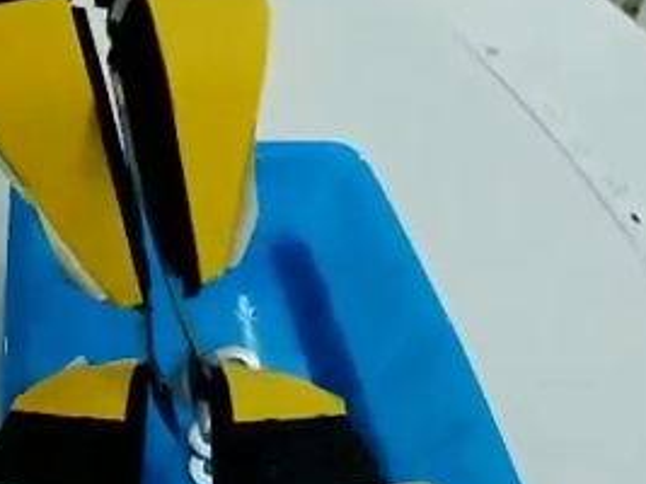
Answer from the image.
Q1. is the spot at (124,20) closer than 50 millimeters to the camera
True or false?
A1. false

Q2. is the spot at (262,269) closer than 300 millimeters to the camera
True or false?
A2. true

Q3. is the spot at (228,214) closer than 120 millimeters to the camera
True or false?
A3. true

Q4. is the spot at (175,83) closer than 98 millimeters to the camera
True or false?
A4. true

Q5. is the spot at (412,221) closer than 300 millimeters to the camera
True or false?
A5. true

